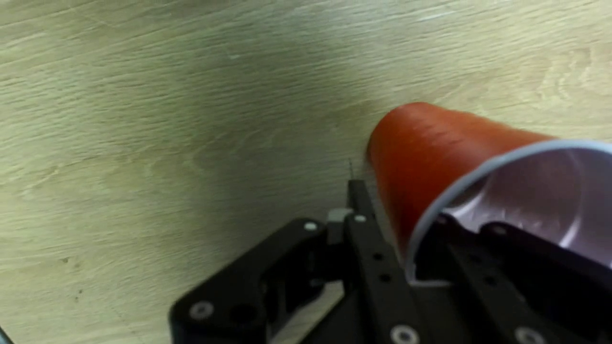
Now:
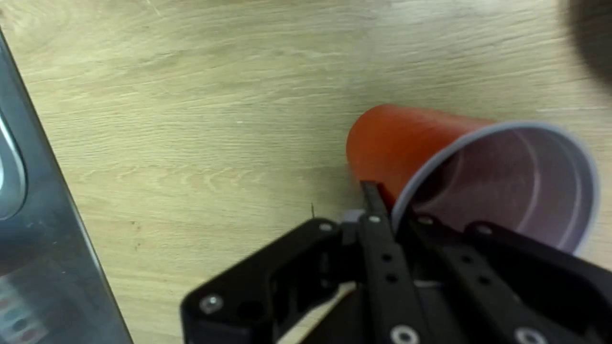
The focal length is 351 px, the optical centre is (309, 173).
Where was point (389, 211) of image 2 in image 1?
on the gripper
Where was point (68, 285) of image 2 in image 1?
out of view
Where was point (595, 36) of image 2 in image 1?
out of view
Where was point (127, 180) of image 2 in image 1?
[45, 193]
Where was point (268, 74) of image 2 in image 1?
out of view
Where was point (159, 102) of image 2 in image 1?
[88, 46]
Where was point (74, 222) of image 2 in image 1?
out of view
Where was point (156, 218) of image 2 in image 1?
[107, 242]
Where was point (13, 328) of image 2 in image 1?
out of view
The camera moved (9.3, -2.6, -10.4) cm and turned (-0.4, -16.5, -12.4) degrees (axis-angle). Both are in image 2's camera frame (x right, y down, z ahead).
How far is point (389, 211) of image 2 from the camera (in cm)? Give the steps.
Same point in image 1: it moves with the camera, so can't triangulate
Depth by eye ≈ 15.7 cm
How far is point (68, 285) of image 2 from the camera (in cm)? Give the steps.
Same point in image 1: out of view, so can't triangulate
Depth by eye ≈ 49.5 cm
